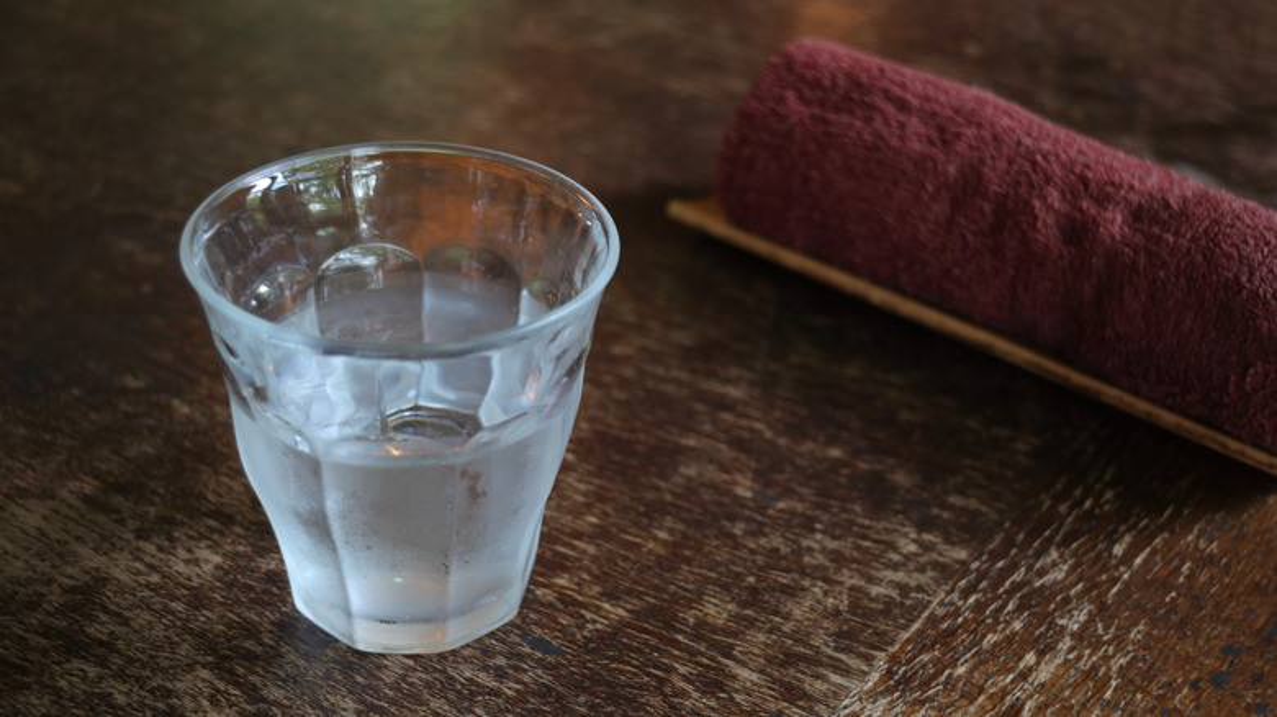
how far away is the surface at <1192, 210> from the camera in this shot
0.508m
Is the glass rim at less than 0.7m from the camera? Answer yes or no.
yes
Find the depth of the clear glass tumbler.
0.408m
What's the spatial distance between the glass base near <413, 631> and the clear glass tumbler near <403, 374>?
0.057m
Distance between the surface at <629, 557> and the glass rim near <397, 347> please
0.104m
